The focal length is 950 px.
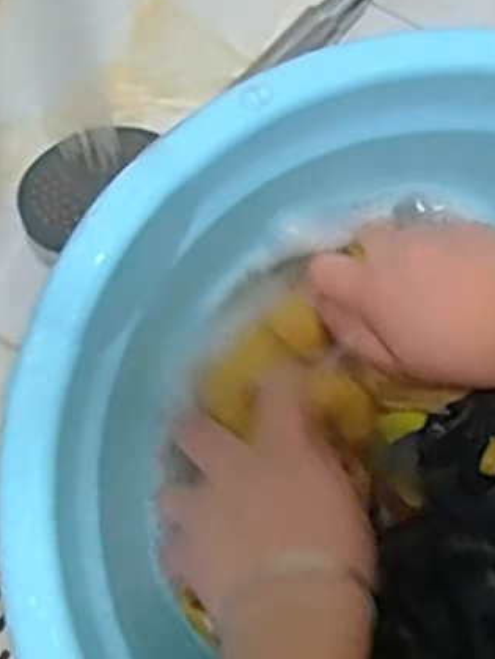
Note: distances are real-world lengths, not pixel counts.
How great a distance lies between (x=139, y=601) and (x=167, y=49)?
0.34 m

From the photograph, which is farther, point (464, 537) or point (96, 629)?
point (464, 537)

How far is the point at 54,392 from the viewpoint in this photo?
15.08 inches

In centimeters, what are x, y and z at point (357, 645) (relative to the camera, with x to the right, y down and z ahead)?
(4.3, 12.4, 37.9)

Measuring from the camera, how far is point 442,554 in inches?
19.15

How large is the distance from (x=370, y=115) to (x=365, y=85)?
0.058 ft

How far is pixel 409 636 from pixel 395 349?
136mm

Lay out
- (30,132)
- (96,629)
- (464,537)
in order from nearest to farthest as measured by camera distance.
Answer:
(96,629) < (464,537) < (30,132)

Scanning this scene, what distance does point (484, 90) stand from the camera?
0.43 metres

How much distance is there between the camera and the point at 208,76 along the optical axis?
583 mm

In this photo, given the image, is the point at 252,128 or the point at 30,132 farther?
the point at 30,132

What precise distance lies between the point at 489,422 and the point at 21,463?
0.25 metres

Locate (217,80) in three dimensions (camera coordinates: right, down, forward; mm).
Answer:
(-18, -153, 581)

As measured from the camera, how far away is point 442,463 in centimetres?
49.9

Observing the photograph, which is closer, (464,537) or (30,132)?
(464,537)

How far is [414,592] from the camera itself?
47.3 cm

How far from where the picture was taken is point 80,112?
0.58 metres

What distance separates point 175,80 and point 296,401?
0.24 m

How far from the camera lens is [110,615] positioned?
38.8 centimetres

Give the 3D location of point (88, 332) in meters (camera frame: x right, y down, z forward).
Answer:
(-0.064, 0.001, 0.389)

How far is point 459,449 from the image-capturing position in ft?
1.64

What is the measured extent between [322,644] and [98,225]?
0.19 meters

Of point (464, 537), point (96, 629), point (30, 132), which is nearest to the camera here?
point (96, 629)
